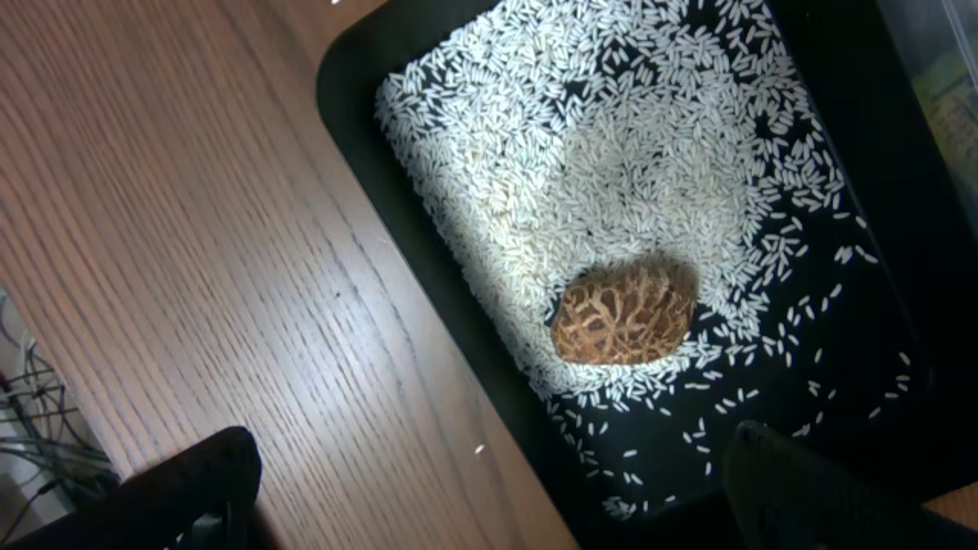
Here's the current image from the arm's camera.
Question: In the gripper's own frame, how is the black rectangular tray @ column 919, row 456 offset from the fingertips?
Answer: 19.3 cm to the right, then 9.8 cm down, then 9.3 cm forward

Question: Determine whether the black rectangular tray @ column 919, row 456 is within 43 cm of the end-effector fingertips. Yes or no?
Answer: Yes

